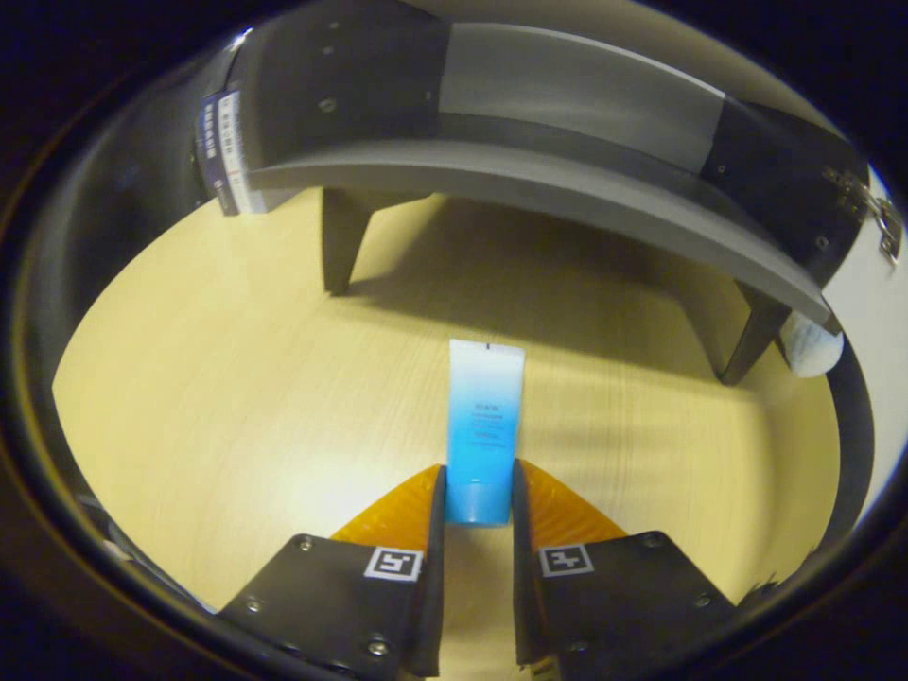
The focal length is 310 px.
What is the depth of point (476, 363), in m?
0.146
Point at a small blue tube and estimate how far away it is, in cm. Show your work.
Pixel: (484, 362)
Edge pixels: (448, 432), (516, 434)
Span in the image = √((516 - 448)² + (434 - 432)²) = 68 px
Actual span ≈ 3.2 cm
Depth = focal length · actual span / span in the image = 310 · 3.2 / 68 = 14.6 cm
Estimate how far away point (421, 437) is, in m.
0.159
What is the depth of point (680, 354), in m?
0.206
